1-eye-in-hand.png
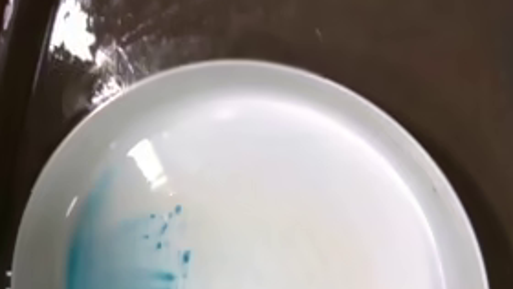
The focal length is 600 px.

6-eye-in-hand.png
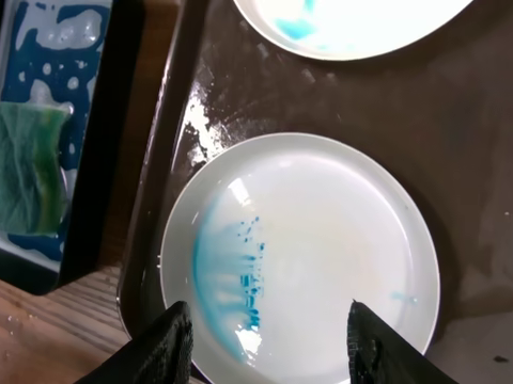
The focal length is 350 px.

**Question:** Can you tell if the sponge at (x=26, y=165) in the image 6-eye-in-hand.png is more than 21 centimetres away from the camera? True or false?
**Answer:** True.

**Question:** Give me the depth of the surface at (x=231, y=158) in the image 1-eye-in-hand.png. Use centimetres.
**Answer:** ~24.2 centimetres.

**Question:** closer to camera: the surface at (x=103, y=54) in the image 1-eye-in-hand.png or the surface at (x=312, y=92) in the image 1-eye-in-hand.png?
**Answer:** The surface at (x=312, y=92) in the image 1-eye-in-hand.png.

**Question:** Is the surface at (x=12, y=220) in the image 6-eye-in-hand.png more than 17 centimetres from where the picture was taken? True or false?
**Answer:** True.

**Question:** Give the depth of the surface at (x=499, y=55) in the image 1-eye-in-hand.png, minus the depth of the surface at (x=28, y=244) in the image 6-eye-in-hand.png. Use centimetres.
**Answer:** -11.1 centimetres.

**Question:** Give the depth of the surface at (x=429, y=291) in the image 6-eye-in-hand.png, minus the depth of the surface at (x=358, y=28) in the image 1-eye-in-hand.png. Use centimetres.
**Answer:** -3.5 centimetres.

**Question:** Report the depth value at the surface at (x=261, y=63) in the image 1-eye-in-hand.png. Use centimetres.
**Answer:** ~22.9 centimetres.

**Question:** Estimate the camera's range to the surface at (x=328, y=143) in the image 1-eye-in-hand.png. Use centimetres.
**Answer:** ~23.3 centimetres.

